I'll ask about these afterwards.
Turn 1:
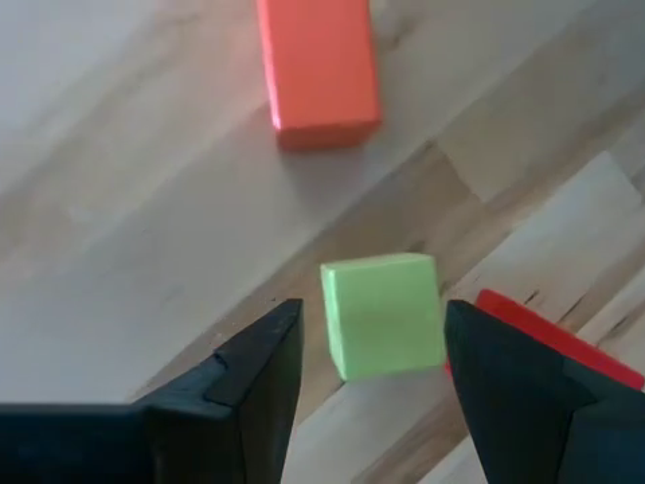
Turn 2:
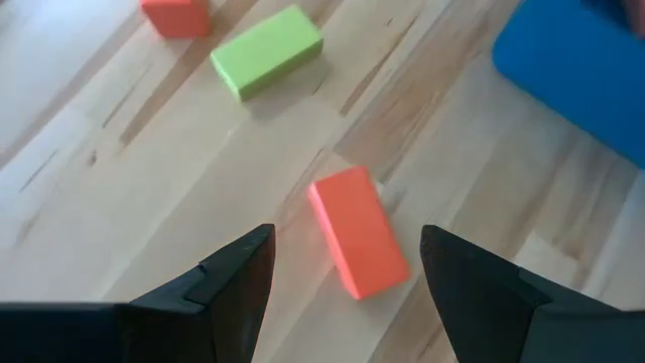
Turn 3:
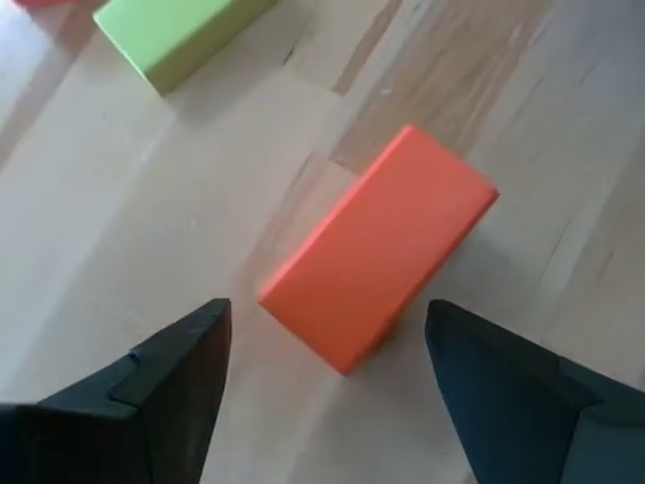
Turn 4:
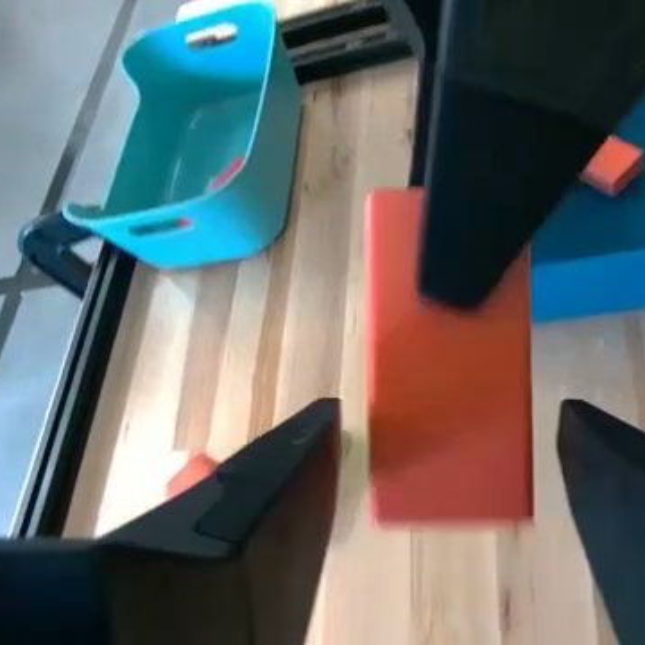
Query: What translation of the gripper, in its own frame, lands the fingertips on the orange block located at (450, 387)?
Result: left 3 mm, up 12 mm and back 8 mm
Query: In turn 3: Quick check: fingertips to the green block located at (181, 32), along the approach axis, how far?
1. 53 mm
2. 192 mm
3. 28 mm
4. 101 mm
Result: 1
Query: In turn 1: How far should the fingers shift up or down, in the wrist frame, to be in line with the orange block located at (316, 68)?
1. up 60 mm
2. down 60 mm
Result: 1
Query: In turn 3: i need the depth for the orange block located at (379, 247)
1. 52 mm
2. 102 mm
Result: 2
